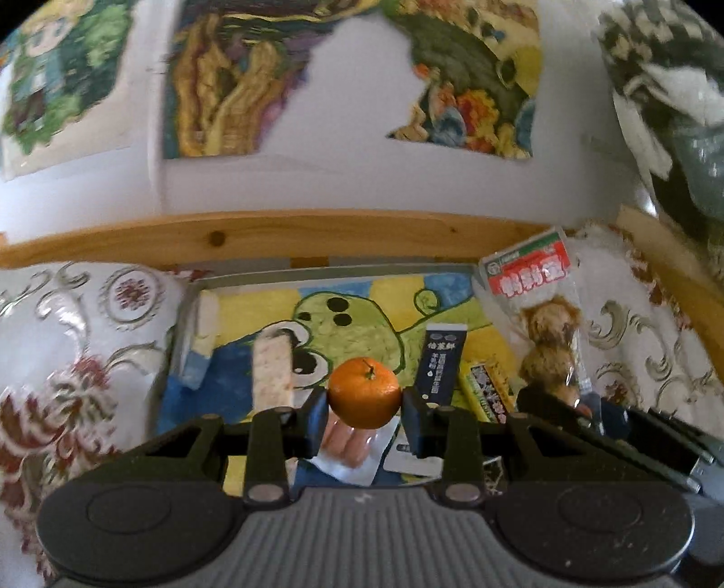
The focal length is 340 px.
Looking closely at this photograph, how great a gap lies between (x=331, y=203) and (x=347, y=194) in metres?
0.025

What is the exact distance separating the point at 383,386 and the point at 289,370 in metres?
0.137

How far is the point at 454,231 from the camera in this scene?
40.7 centimetres

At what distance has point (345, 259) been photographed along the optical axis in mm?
395

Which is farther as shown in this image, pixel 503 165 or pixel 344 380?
pixel 503 165

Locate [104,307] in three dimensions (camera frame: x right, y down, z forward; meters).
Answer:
(-0.239, -0.007, 0.240)

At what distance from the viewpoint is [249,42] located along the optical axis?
11.39 inches

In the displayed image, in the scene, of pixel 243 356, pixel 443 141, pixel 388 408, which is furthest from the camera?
pixel 443 141

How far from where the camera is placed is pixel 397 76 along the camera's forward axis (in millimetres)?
353

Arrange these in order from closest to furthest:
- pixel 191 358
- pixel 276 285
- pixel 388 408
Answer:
1. pixel 388 408
2. pixel 191 358
3. pixel 276 285

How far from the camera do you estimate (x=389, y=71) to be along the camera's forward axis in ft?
1.141

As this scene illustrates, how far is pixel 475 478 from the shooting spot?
0.063 meters

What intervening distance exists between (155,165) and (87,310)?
215mm

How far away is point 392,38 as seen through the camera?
323mm

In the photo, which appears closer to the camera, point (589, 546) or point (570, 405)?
point (589, 546)

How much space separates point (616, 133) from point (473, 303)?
490 millimetres

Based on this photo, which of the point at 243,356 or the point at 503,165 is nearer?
the point at 243,356

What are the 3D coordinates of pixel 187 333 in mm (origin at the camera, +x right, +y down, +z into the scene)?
(-175, 18, 297)

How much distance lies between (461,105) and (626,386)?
0.408 meters

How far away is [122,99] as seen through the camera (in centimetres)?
27.4

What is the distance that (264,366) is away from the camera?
253mm

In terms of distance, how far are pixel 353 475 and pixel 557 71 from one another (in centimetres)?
62.9

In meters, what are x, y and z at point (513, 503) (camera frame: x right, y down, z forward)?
(0.029, 0.036, 0.052)
